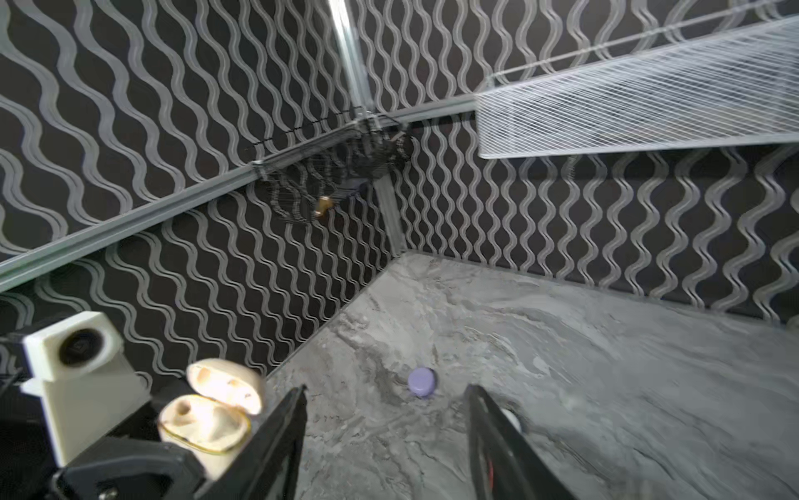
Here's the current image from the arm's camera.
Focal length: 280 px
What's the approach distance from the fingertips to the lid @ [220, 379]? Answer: 2.0 inches
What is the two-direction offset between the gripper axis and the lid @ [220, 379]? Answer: 3.7 inches to the left, 2.0 inches down
